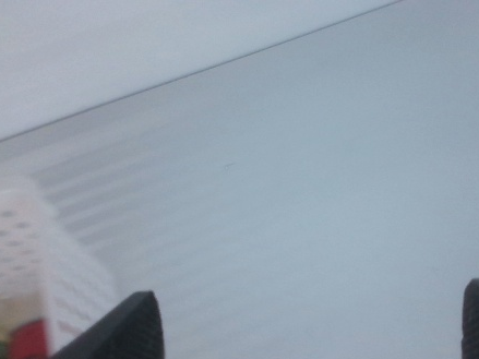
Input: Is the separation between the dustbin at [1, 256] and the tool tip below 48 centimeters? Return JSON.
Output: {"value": true}
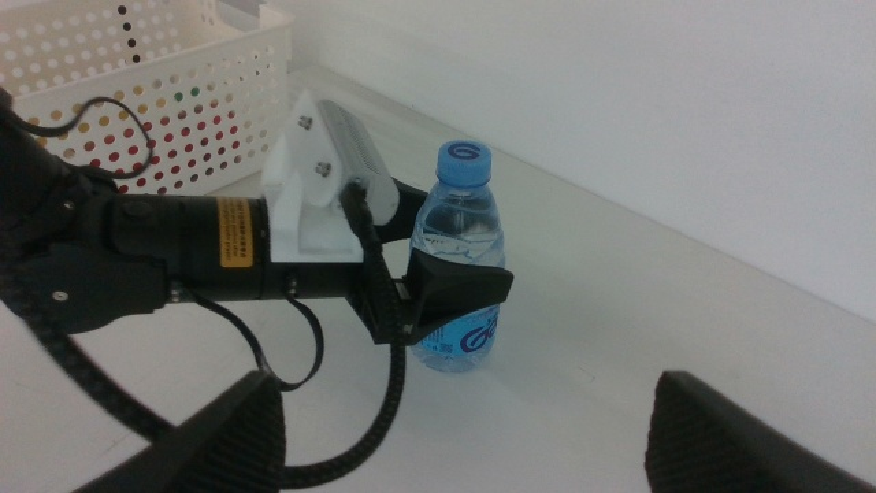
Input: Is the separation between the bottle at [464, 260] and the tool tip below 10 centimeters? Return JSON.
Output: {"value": false}
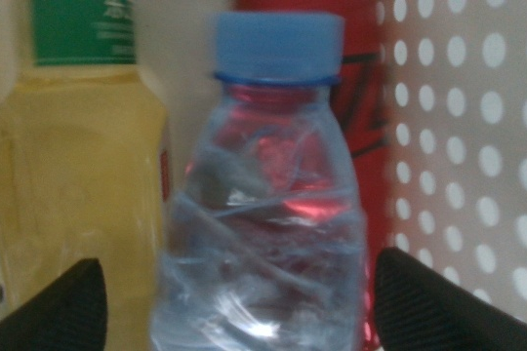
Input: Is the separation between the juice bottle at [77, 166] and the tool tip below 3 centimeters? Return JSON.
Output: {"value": false}
